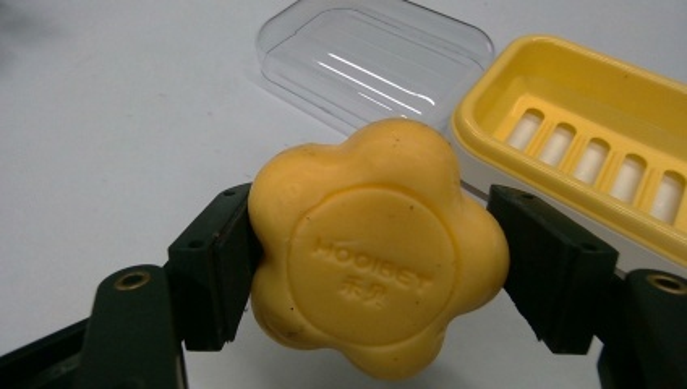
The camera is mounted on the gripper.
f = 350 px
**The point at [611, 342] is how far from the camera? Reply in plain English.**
In camera coordinates, the point at [611, 342] has a depth of 2.6 in.

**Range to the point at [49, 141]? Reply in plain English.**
Measured from the camera, the point at [49, 141] is 7.8 in away.

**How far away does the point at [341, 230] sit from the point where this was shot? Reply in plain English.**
The photo places the point at [341, 230] at a depth of 2.8 in.

